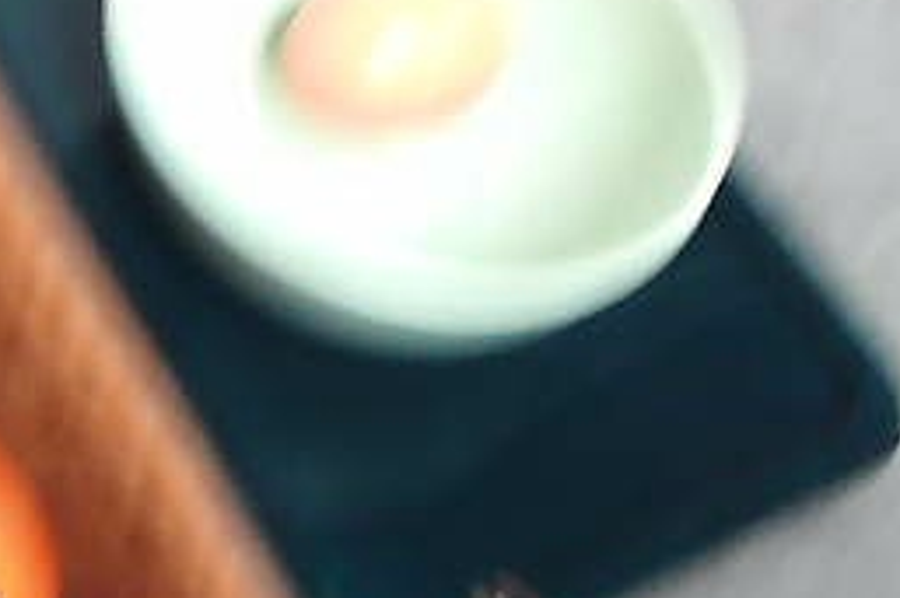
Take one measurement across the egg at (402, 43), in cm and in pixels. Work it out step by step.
Real size ≈ 5.7 cm
Edges: (280, 74), (505, 18)
Size in the image = √((505 - 280)² + (74 - 18)²) = 232 px
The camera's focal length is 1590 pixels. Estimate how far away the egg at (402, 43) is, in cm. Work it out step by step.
Depth = focal length × real size / size in the image = 1590 × 5.7 / 232 = 39.1 cm
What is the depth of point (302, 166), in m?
0.386
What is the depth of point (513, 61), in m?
0.399
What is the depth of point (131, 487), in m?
0.271
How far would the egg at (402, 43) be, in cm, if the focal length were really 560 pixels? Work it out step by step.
Depth = focal length × real size / size in the image = 560 × 5.7 / 232 = 13.8 cm
